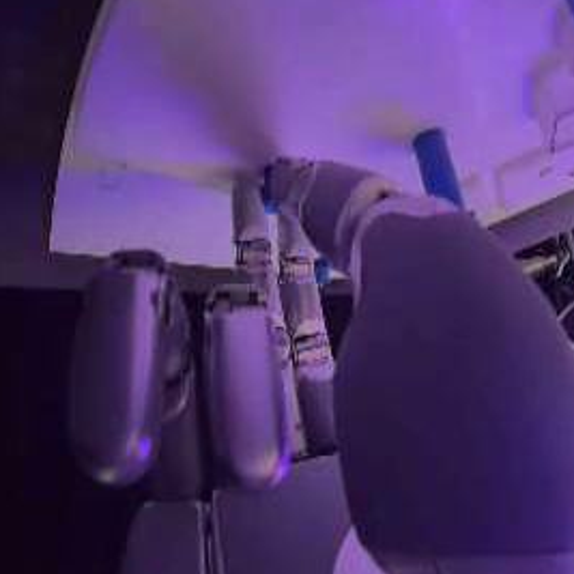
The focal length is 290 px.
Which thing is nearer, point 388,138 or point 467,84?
point 467,84

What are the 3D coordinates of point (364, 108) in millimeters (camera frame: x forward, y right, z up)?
(110, 30, 60)

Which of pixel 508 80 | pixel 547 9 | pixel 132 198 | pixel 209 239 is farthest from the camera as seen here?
pixel 209 239

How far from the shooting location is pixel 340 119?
0.114 meters

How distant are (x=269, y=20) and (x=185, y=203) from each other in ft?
0.337

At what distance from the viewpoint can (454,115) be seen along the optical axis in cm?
11.7

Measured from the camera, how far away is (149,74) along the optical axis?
0.078 metres

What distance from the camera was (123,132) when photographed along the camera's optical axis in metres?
0.096

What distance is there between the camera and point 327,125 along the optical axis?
117 mm

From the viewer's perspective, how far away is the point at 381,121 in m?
0.118

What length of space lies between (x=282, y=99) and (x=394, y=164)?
0.080 m

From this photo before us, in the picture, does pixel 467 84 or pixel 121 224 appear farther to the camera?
pixel 121 224

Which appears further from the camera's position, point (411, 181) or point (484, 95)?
point (411, 181)

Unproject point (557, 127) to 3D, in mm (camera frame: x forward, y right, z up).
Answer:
(93, 131, 67)

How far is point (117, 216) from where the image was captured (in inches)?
6.00

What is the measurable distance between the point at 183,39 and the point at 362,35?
0.181ft

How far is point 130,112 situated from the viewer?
8.9 centimetres

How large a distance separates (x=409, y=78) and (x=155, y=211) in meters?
0.140

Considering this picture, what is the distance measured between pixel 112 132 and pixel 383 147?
12.1 cm

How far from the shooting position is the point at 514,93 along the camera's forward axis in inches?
3.93

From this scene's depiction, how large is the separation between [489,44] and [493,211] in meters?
0.210

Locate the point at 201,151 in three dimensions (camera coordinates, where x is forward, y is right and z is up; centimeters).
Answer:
(11.7, -3.8, 4.5)

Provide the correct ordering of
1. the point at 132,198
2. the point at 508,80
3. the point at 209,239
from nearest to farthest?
the point at 508,80
the point at 132,198
the point at 209,239
